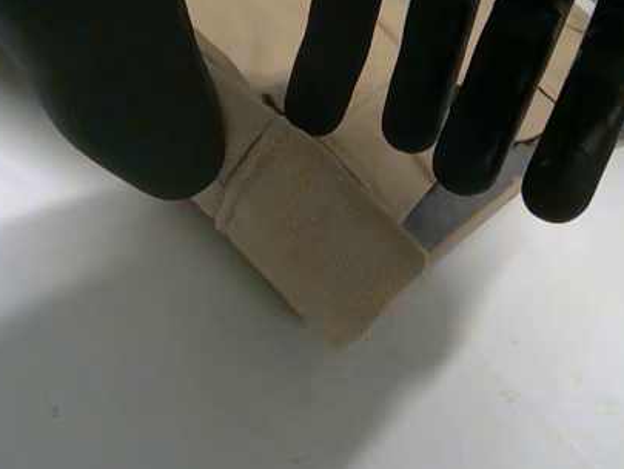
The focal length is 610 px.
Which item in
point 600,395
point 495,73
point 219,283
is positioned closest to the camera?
point 495,73

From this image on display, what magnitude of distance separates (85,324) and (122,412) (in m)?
0.020

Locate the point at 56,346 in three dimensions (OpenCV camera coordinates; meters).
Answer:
(-0.050, 0.022, 0.124)

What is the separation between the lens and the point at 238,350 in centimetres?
13.9

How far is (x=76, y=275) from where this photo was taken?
134 mm

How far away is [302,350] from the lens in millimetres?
147

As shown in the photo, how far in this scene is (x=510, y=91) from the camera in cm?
12.0

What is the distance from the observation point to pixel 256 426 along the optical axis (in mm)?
130

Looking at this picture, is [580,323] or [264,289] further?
[580,323]

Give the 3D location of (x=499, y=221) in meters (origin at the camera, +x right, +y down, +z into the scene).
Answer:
(0.072, -0.005, 0.226)

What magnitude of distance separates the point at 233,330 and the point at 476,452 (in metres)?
0.068

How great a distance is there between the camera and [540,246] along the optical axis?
0.748 feet

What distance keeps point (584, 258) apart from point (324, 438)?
0.503 feet

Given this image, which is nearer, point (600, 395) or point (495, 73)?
point (495, 73)

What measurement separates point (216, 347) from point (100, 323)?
0.080 ft

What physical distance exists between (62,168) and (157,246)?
30 mm

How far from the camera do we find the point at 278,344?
0.475ft

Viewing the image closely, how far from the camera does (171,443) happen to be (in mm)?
121

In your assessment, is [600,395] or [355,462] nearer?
[355,462]

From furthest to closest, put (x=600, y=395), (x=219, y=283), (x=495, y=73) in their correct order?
(x=600, y=395) → (x=219, y=283) → (x=495, y=73)

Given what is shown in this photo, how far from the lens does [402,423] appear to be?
0.146 m

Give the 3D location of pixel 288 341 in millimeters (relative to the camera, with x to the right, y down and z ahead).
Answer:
(-5, 25, 147)

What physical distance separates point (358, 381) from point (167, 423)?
0.153 ft
